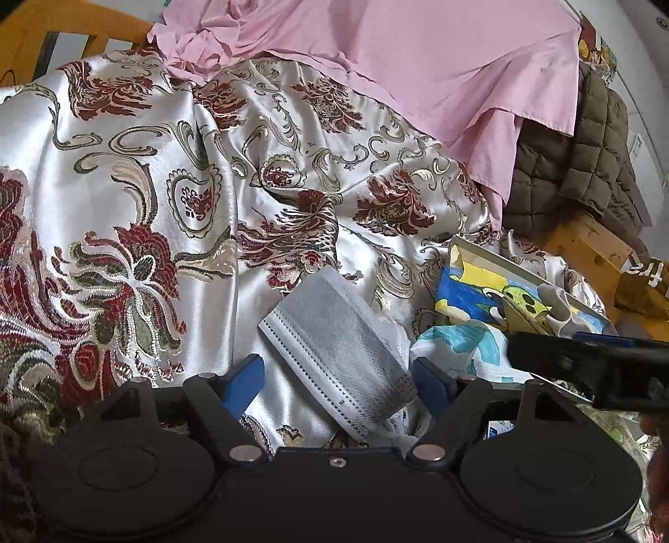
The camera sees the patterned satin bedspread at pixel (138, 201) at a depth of 13.7 centimetres.
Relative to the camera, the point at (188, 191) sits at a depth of 19.5 centimetres.
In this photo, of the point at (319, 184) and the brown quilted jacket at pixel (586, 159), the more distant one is the brown quilted jacket at pixel (586, 159).
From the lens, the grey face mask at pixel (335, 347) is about 15.1 centimetres away.
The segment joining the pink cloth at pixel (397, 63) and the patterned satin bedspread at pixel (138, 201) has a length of 93.0 centimetres.
